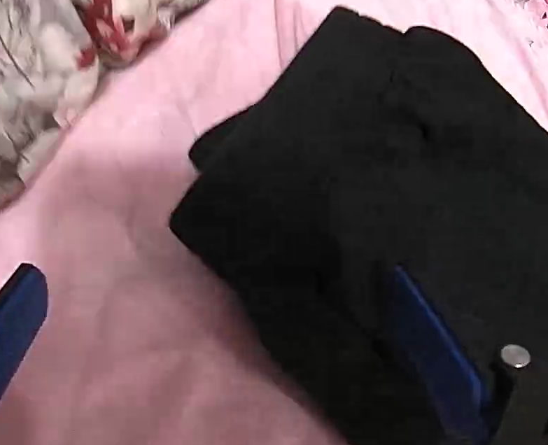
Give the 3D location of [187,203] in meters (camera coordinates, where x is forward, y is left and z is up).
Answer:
(0.127, 0.026, 0.006)

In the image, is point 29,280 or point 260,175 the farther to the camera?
point 260,175

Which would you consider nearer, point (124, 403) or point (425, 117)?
point (124, 403)

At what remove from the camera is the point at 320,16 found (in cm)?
21.1

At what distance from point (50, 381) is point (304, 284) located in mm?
83

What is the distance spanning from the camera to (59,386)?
0.11 meters

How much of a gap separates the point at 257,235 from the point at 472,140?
0.322ft

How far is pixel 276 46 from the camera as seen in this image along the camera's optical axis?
0.20 metres

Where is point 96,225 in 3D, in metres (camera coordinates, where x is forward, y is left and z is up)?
(0.138, 0.060, -0.002)

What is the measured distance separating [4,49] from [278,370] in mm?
131

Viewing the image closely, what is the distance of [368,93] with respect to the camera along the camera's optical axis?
15.3 cm

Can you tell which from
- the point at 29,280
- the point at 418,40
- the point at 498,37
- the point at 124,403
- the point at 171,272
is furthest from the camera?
the point at 498,37

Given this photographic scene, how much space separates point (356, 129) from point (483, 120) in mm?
63

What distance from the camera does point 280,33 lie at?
0.20 metres

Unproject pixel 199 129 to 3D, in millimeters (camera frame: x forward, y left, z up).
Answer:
(166, 30, 37)

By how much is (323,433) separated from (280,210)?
0.260ft

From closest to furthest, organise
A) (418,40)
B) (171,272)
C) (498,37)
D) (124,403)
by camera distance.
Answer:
(124,403) < (171,272) < (418,40) < (498,37)

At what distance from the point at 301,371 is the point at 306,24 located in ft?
0.55

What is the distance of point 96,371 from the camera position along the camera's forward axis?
120 millimetres

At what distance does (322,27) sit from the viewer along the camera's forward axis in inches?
6.44

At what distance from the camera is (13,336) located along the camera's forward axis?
0.08 meters

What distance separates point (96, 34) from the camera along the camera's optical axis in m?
0.12
